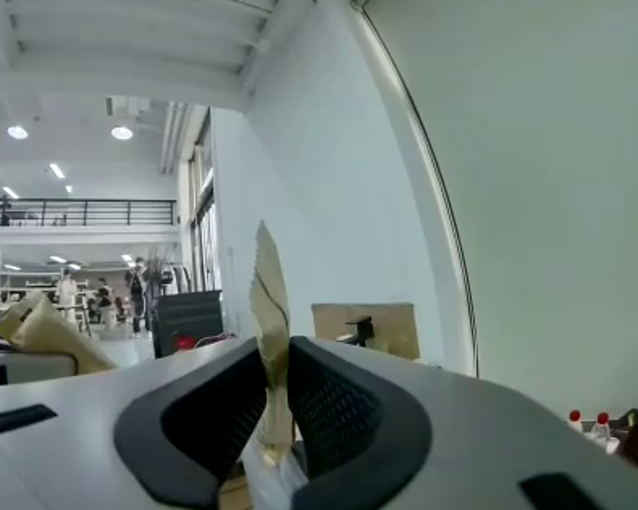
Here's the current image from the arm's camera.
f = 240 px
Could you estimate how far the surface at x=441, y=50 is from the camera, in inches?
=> 29.2 inches
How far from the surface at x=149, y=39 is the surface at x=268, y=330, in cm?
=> 211.3 centimetres
